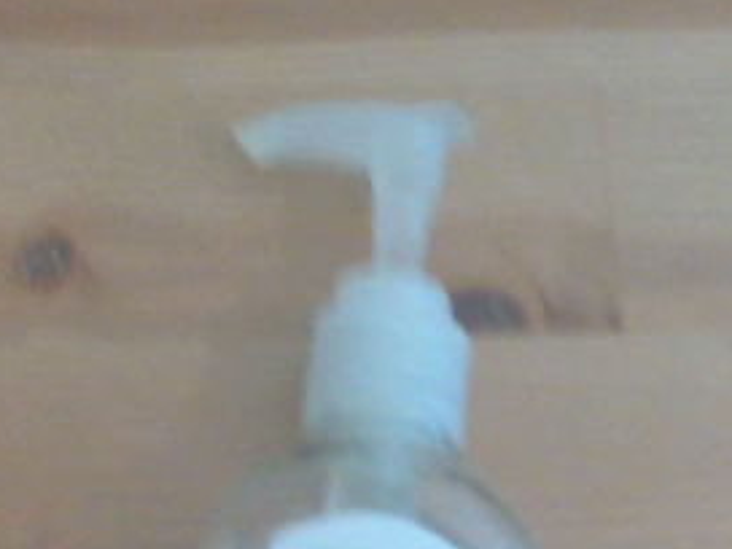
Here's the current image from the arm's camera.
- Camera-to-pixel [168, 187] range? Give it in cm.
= 31.0
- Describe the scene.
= A clear bottle with a white pump top is seen against a light brown wooden surface with dark knots. The pump's spout points to the left, and only the top of the bottle is in view. The picture is quite blurry.
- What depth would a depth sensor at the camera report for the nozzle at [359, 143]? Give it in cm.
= 31.5
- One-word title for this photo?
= Pump
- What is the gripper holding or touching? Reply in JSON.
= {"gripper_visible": false, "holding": null, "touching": null}
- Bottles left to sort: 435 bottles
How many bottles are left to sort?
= There are 435 bottles left to sort.
